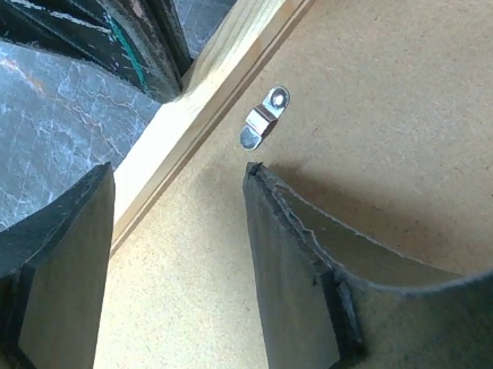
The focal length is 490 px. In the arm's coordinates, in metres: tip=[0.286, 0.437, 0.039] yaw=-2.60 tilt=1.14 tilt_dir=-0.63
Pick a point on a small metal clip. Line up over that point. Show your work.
Small metal clip: at (262, 118)
Where the gripper would land: (217, 174)
Offset right in the picture ~ 0.020 m
Offset up in the picture ~ 0.017 m
Picture right, in the arm's axes = (cos(yaw), sin(yaw)) = (cos(-2.60), sin(-2.60)) = (-0.857, -0.516)
Picture up, in the arm's axes = (-sin(yaw), cos(yaw)) = (0.516, -0.857)
Move = offset right * picture right + offset up * picture up = 0.020 * (-0.857, -0.516) + 0.017 * (0.516, -0.857) = (-0.008, -0.025) m
Goal = tip + move = (0.286, 0.437) + (-0.008, -0.025) = (0.278, 0.412) m
Length of the move = sqrt((-0.008)**2 + (-0.025)**2) = 0.026 m
Lined up before the move (within 0.02 m)? 0.026 >= 0.02, so no
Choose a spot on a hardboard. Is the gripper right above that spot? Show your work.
Hardboard: at (468, 66)
Where the gripper would land: (217, 174)
Offset right in the picture ~ 0.076 m
Offset up in the picture ~ 0.025 m
Picture right, in the arm's axes = (cos(yaw), sin(yaw)) = (cos(-2.60), sin(-2.60)) = (-0.857, -0.516)
Picture up, in the arm's axes = (-sin(yaw), cos(yaw)) = (0.516, -0.857)
Move = offset right * picture right + offset up * picture up = 0.076 * (-0.857, -0.516) + 0.025 * (0.516, -0.857) = (-0.052, -0.061) m
Goal = tip + move = (0.286, 0.437) + (-0.052, -0.061) = (0.234, 0.376) m
Length of the move = sqrt((-0.052)**2 + (-0.061)**2) = 0.080 m
Lined up (within 0.02 m)? 0.080 >= 0.02, so no
